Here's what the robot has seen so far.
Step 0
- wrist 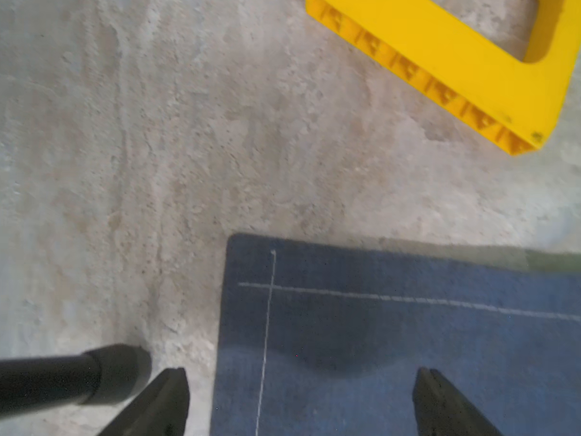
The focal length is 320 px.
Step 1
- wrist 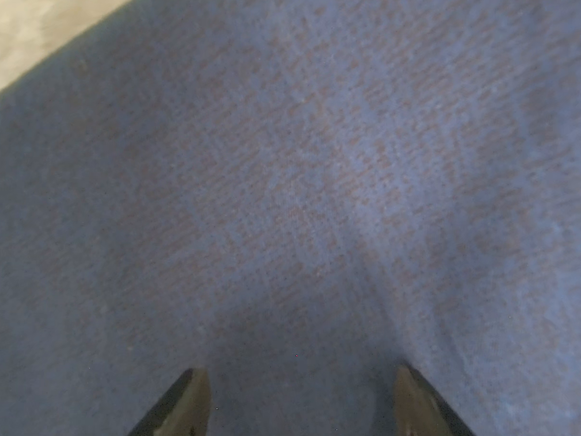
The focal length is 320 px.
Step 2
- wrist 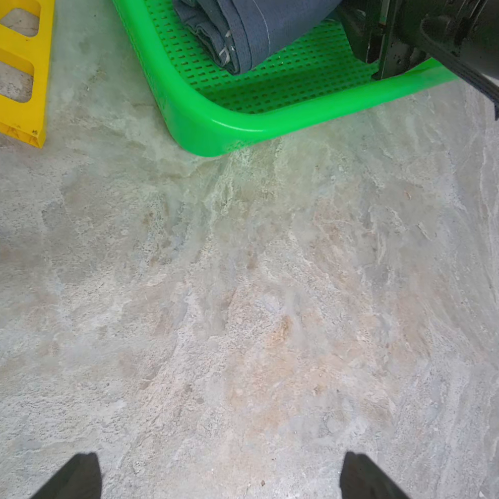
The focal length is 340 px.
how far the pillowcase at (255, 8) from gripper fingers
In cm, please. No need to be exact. The distance from the fingertips to the pillowcase at (255, 8) is 28 cm.
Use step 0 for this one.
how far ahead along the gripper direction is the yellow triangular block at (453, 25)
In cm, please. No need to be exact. Depth-wise, along the approach, the yellow triangular block at (453, 25) lies in front of the fingers by 6 cm.
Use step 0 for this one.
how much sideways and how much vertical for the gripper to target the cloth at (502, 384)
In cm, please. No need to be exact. Aiming the tool tip at the cloth at (502, 384) without moving forward requires 7 cm to the right and 2 cm down.
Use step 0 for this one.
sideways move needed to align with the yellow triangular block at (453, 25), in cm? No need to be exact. The left/right gap between the gripper fingers and the yellow triangular block at (453, 25) measures 5 cm to the right.
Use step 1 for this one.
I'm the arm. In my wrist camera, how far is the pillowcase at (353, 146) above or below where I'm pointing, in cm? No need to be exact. Looking through the wrist camera, the vertical separation between the gripper's forward line and the pillowcase at (353, 146) is 6 cm up.
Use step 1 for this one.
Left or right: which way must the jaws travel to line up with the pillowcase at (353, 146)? Relative to the end effector, the pillowcase at (353, 146) falls on the right.
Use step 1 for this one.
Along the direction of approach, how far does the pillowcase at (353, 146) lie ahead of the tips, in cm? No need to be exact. For the fingertips to be even with the pillowcase at (353, 146), the arm must advance 2 cm.
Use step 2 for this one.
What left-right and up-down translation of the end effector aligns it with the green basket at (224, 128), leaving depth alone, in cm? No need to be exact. The planar move that aligns the end effector with the green basket at (224, 128) is 0 cm to the left and 6 cm up.
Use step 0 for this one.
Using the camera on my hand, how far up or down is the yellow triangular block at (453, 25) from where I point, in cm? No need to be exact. From the hand camera's perspective, the yellow triangular block at (453, 25) is offset from the gripper centerline by 9 cm up.
